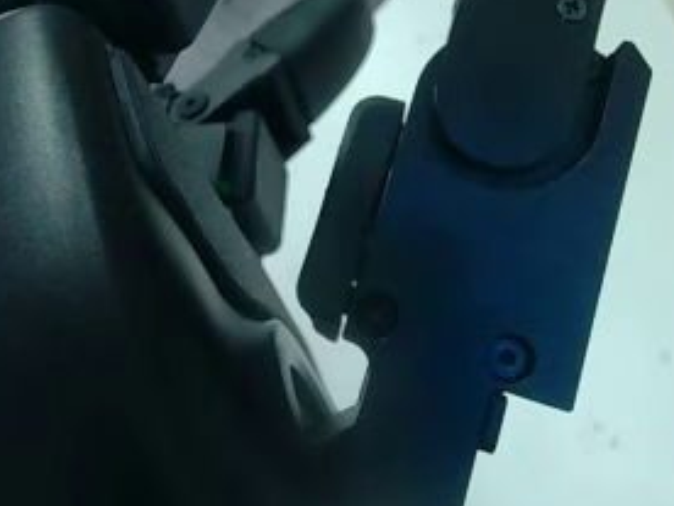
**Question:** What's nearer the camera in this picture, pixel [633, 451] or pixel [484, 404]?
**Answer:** pixel [484, 404]

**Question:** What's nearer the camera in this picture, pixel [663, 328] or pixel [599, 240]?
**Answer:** pixel [599, 240]

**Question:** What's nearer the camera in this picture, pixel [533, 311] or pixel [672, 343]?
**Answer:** pixel [533, 311]

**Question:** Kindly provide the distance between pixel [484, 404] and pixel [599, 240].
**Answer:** 2.1 centimetres

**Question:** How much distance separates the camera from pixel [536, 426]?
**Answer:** 32.1 centimetres

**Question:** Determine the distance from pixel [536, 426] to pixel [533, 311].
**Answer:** 26.2 centimetres

